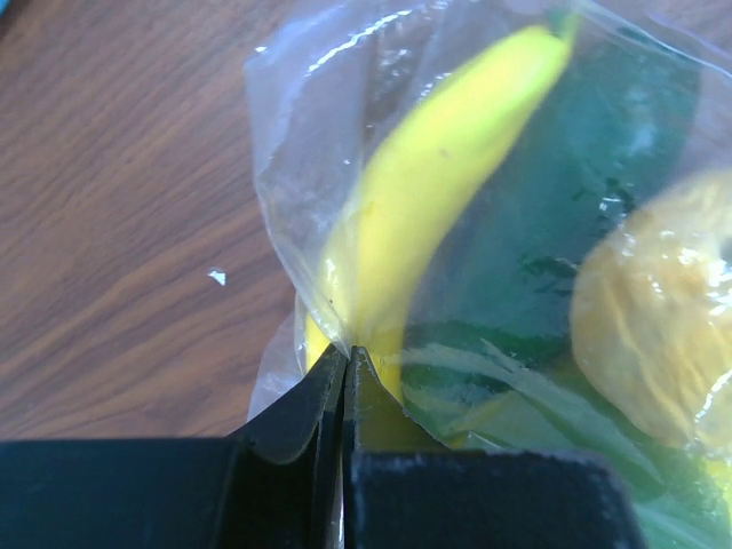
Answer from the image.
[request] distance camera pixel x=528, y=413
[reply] 197 millimeters
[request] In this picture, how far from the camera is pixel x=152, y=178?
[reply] 173 millimeters
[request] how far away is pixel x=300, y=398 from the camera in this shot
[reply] 94 millimeters
